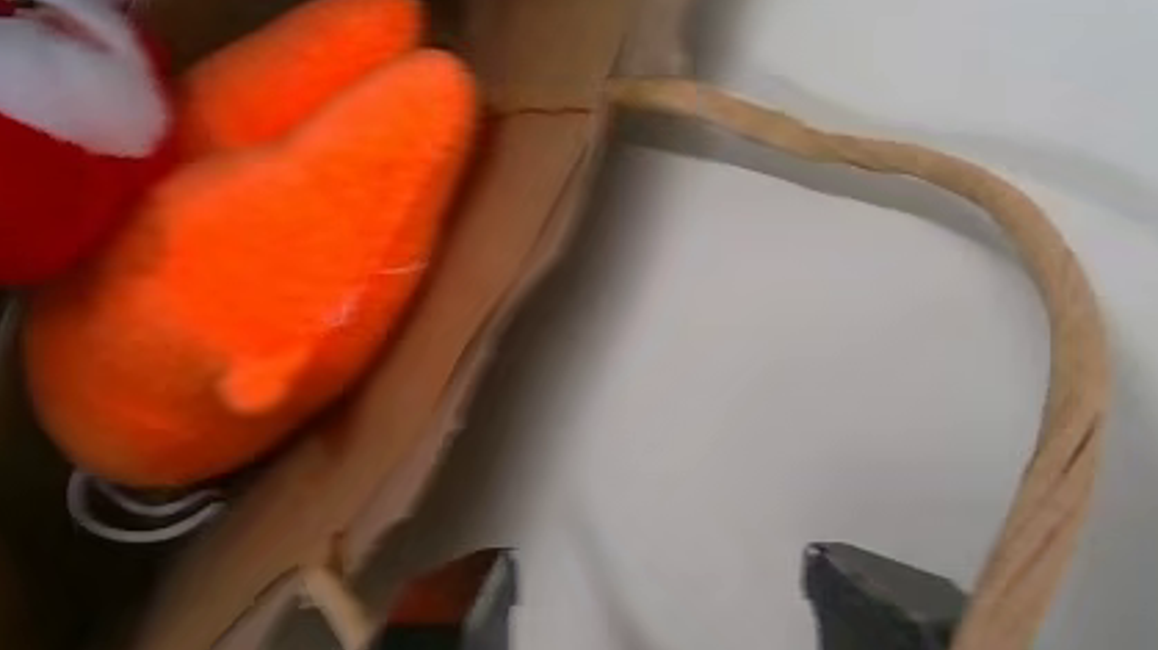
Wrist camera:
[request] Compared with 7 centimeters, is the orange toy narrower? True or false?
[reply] True
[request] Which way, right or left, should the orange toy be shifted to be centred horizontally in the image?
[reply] Right
